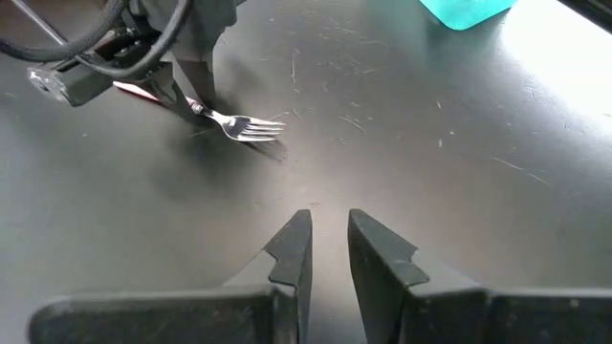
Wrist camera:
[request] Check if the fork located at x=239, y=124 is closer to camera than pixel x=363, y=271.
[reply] Nope
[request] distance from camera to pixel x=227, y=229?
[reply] 26.4 centimeters
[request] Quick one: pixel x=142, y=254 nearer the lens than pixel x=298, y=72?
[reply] Yep
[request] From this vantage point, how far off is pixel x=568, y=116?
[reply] 31.9 centimeters
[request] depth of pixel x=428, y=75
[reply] 33.7 centimeters
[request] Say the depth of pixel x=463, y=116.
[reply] 31.7 centimeters
